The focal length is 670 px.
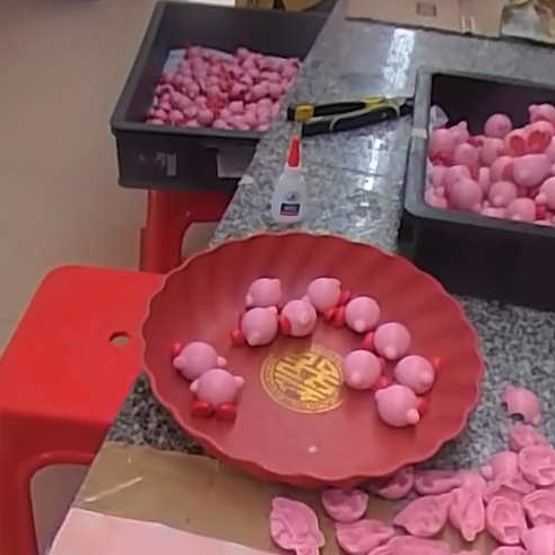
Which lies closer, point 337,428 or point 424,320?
point 337,428

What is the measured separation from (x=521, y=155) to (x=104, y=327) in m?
0.546

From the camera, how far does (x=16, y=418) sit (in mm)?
760

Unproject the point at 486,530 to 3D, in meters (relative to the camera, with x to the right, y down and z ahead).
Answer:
(0.130, 0.158, 0.414)

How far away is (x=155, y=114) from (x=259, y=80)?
232 millimetres

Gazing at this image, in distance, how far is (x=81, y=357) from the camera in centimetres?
84.4

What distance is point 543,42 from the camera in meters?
1.059

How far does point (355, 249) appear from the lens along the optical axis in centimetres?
56.6

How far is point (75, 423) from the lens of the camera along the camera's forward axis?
761 millimetres

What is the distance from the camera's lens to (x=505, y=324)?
57.7 centimetres

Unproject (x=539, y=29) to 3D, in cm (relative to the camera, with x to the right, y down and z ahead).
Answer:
(40.5, -38.2, 104.2)

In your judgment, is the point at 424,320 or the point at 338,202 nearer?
the point at 424,320

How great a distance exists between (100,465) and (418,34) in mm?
886

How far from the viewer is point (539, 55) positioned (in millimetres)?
1033

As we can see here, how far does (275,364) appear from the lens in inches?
20.26

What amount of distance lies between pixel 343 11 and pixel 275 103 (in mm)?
226

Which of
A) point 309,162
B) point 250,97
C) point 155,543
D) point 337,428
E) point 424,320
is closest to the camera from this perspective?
point 155,543

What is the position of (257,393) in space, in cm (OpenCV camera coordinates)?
(-1.5, 8.6, 49.5)

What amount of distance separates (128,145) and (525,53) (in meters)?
0.626

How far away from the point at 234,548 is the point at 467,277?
12.55 inches

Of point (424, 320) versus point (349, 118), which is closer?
point (424, 320)

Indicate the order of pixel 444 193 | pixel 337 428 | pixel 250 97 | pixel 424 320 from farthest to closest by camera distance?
pixel 250 97 > pixel 444 193 > pixel 424 320 > pixel 337 428

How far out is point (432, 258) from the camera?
0.585 m
